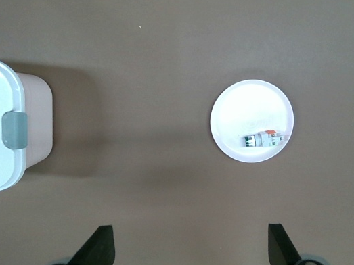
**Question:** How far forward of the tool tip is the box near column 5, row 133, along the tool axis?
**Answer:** Approximately 28.8 cm.

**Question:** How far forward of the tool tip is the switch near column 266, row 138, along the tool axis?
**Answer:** Approximately 40.5 cm.

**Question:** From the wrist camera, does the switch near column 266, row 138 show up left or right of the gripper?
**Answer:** Right.

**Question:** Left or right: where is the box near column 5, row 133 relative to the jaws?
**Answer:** Left.

